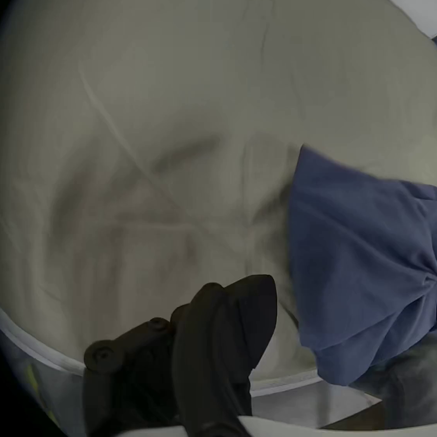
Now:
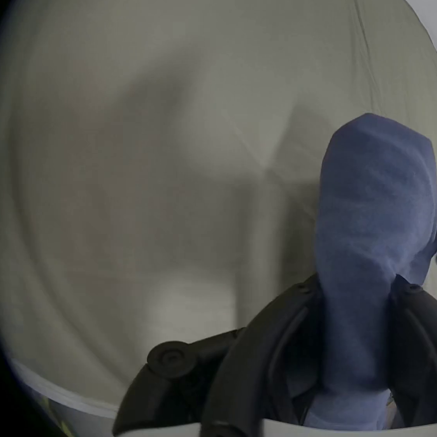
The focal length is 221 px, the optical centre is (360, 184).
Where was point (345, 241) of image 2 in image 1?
moved
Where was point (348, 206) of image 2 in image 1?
moved
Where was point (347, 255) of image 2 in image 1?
moved
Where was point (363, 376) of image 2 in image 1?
moved
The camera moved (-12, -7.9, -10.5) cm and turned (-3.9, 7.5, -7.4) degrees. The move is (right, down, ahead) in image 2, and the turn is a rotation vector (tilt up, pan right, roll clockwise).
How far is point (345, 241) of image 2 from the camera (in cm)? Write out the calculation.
Same point in image 1: it moved, so can't triangulate
Estimated depth ~ 9.7 cm
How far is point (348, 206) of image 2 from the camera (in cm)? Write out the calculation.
Same point in image 1: it moved, so can't triangulate
Estimated depth ~ 10.4 cm
